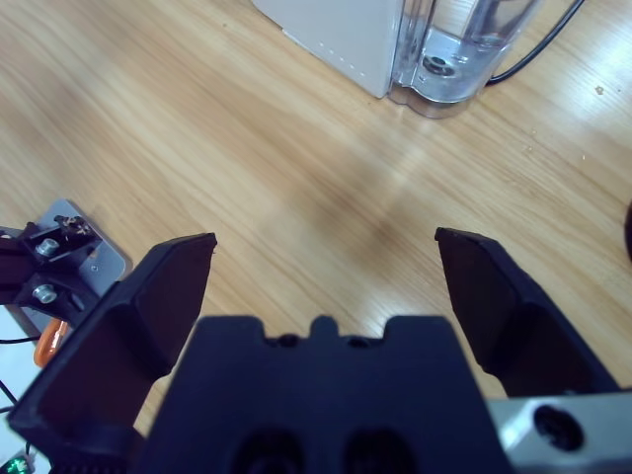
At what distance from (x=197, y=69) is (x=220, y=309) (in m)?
0.244

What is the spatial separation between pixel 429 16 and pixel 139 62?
29.7 centimetres

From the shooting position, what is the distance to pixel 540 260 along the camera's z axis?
0.801 feet

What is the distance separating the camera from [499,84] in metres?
0.263

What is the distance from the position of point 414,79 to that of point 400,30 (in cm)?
4.4

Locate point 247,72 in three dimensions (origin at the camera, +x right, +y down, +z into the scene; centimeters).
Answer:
(-7.6, -17.7, 29.2)

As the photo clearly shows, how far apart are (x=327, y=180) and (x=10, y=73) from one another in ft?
1.351

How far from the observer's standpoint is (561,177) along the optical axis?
249mm

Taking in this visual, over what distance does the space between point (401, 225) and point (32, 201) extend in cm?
38.4

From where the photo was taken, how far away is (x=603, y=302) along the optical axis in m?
0.235

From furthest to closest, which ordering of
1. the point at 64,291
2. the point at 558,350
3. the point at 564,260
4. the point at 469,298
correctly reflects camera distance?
1. the point at 64,291
2. the point at 564,260
3. the point at 469,298
4. the point at 558,350

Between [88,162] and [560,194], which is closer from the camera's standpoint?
[560,194]

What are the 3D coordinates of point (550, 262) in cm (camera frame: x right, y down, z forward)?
(18.9, 1.0, 24.3)

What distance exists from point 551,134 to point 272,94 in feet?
0.844

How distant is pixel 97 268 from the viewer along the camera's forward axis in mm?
280

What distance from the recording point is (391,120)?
27.1 cm

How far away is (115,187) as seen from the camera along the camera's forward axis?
29.5 cm

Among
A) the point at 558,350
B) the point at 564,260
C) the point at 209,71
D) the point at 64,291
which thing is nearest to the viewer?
the point at 558,350

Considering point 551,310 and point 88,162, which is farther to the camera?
point 88,162

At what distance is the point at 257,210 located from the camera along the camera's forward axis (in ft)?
0.904

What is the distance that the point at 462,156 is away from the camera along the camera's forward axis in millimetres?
260

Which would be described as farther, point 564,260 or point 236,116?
point 236,116

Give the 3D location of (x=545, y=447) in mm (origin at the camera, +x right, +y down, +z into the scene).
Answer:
(32, 28, 41)
